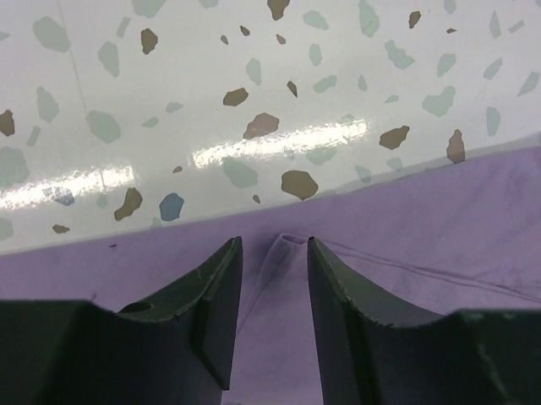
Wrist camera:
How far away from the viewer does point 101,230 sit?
6.9 inches.
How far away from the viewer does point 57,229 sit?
6.8 inches.
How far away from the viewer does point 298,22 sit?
7.0 inches.
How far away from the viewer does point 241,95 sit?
7.0 inches.
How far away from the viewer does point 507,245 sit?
7.7 inches.
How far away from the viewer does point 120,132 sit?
6.8 inches.
